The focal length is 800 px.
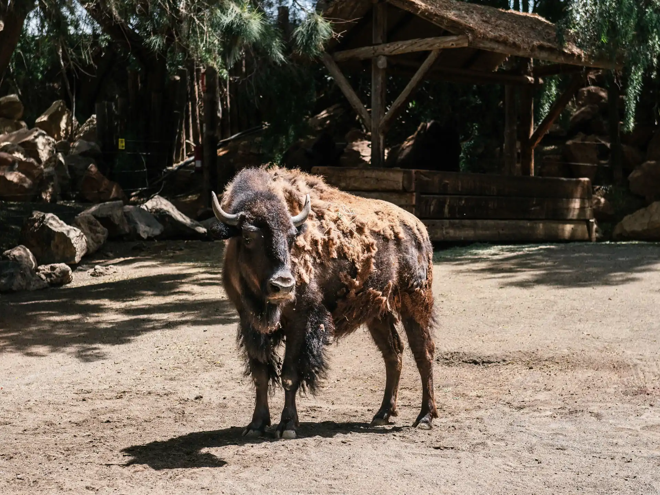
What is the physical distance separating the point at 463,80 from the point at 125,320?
970 centimetres

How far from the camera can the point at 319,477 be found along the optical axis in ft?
14.4

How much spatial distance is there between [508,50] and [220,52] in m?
4.66

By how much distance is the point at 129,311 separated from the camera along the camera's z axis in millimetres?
9845

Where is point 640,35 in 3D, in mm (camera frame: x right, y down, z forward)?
(5101, -3474, 13091)

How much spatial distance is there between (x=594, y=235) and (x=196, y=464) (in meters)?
12.9

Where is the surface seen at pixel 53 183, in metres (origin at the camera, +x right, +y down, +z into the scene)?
(-6.48, -1.50, 18.66)

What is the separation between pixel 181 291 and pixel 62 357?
10.1 ft

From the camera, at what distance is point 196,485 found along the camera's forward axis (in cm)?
425

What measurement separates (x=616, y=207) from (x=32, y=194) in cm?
1333

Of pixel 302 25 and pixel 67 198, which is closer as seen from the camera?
pixel 302 25

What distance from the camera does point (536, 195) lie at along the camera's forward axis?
49.7 ft

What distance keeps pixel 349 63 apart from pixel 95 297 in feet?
22.8

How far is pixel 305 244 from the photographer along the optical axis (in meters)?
5.46

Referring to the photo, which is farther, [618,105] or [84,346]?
[618,105]

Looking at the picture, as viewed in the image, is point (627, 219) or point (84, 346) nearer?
point (84, 346)

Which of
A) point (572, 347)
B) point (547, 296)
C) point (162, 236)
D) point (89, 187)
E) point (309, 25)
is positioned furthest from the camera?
point (89, 187)

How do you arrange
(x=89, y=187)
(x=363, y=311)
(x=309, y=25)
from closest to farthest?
(x=363, y=311) → (x=309, y=25) → (x=89, y=187)

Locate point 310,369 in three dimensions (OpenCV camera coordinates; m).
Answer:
(-0.13, 0.81, 5.30)

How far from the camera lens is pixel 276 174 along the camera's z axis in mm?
5694

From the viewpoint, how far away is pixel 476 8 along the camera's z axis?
14.1m

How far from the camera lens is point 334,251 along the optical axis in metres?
5.63

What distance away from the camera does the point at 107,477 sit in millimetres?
4372
